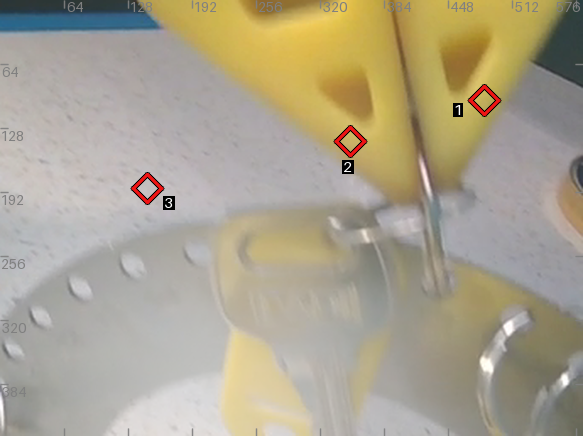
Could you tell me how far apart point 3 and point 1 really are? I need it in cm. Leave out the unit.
30.9
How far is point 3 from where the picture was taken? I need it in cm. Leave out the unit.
36.2
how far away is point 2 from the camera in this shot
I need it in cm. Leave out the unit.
7.1
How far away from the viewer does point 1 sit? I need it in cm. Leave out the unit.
6.9
